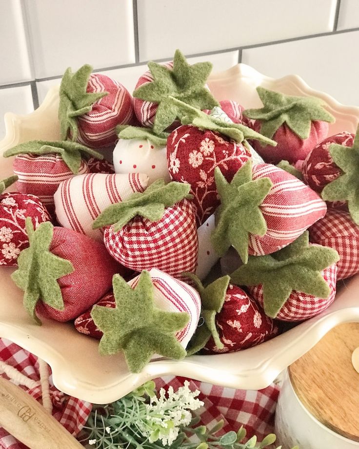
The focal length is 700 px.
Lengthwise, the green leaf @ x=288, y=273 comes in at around 2.4 inches.
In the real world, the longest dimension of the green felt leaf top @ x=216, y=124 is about 2.7 inches.
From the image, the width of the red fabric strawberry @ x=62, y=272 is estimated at 2.0 inches.
